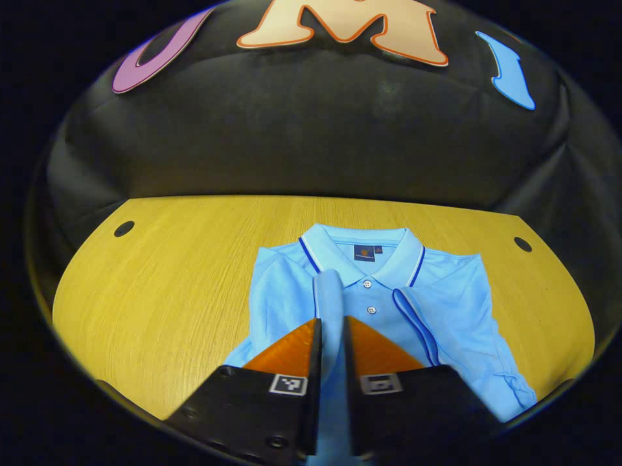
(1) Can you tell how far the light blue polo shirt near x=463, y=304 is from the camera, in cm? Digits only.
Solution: 17.0
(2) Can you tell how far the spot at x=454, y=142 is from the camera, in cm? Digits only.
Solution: 27.1
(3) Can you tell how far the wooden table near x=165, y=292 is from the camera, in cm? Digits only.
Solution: 19.3
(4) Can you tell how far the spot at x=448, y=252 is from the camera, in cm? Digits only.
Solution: 25.2
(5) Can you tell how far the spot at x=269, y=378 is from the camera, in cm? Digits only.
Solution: 6.5
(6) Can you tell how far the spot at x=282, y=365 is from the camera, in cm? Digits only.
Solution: 8.2
